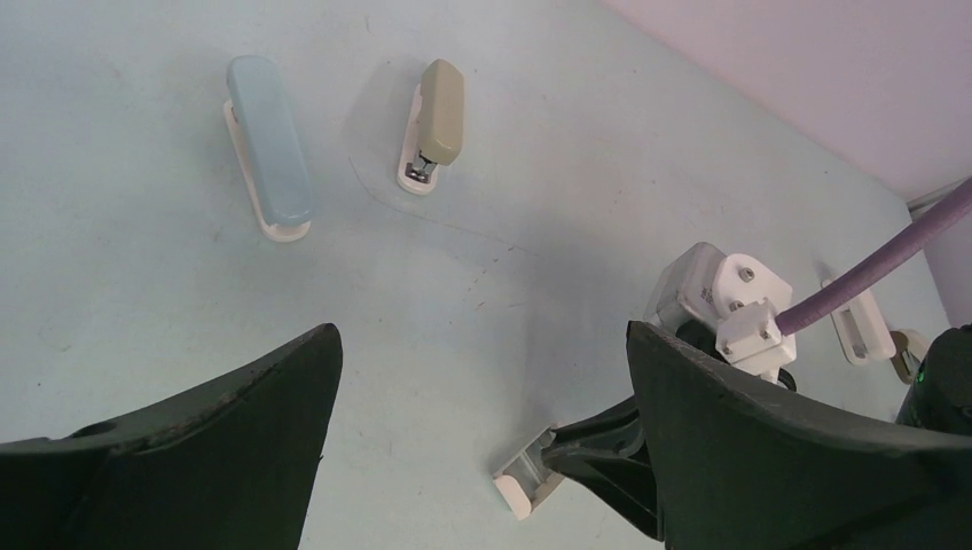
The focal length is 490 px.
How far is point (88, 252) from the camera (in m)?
0.259
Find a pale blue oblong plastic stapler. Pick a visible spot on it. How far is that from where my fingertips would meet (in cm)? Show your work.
Where the fingertips would meet: at (483, 336), depth ≈ 14.9 cm
Pale blue oblong plastic stapler: at (258, 108), depth ≈ 28.4 cm
Forward = object depth − fingertip depth = 28.4 − 14.9 = 13.5 cm
Right of the fingertips ≈ -13.2 cm
Down from the fingertips ≈ -11.6 cm
Total distance = √(forward² + right² + down²) = √(13.5² + (-13.2)² + (-11.6)²) = 22.2 cm
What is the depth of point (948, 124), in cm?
69.4
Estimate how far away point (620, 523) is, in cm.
34.6
